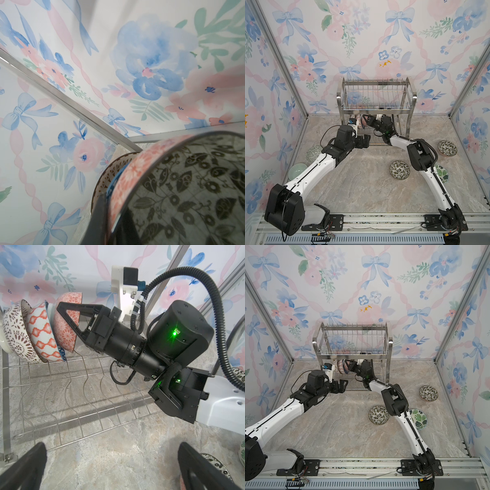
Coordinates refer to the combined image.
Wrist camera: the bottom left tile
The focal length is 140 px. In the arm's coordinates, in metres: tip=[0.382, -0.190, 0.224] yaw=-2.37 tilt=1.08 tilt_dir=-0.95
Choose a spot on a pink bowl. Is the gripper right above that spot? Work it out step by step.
Pink bowl: at (63, 337)
Where the gripper would land: (81, 463)
Error right in the image ≈ -0.066 m
Error up in the image ≈ 0.177 m
Image right, in the arm's axes = (cos(yaw), sin(yaw)) = (cos(-2.37), sin(-2.37)) = (-0.717, -0.697)
Image up, in the arm's axes = (-sin(yaw), cos(yaw)) = (0.697, -0.717)
Move = error right × image right + error up × image up = -0.066 × (-0.717, -0.697) + 0.177 × (0.697, -0.717) = (0.171, -0.081) m
Target = tip + move = (0.382, -0.190) + (0.171, -0.081) = (0.553, -0.271) m
Distance to move = √(0.171² + (-0.081)²) = 0.189 m
Lined up (within 0.02 m)? 0.189 ≥ 0.02, so no
